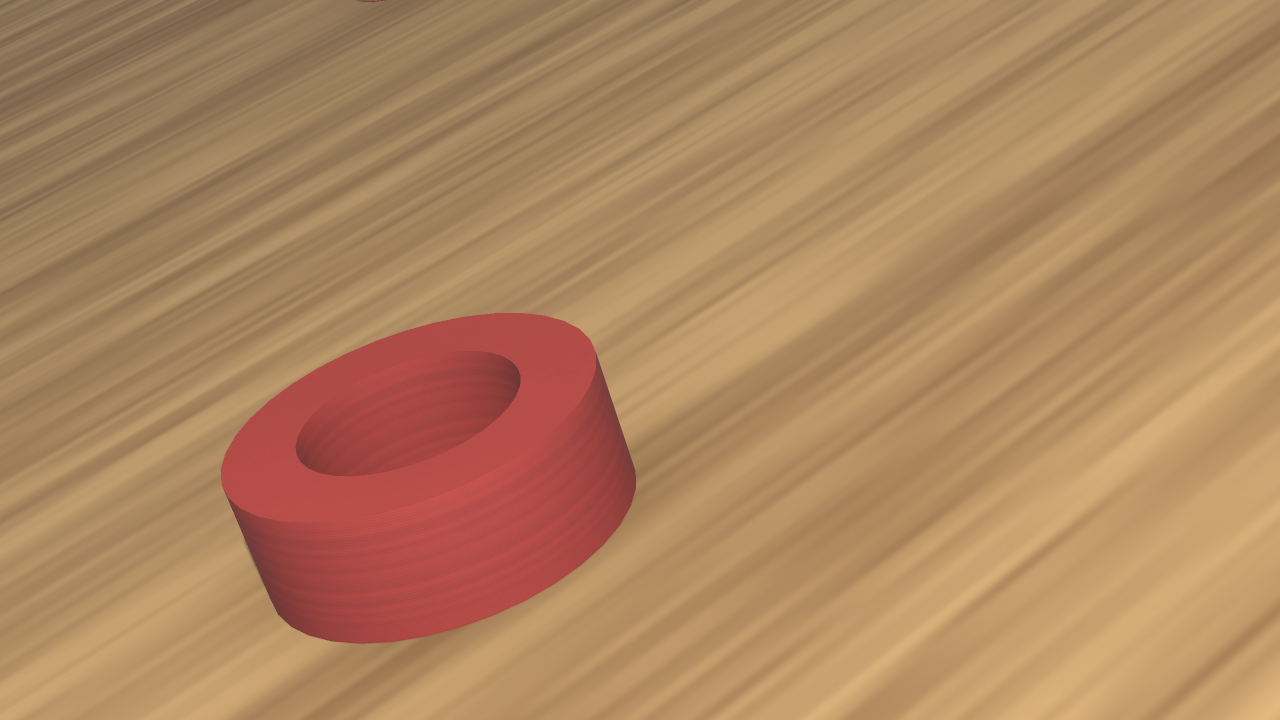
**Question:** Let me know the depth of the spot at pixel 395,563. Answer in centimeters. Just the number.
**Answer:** 29.8

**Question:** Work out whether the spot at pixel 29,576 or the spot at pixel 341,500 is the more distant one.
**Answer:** spot at pixel 29,576

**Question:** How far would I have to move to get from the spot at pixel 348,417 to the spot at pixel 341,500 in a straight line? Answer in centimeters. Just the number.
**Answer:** 3.2

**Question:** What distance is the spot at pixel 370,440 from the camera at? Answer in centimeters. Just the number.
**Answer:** 33.5

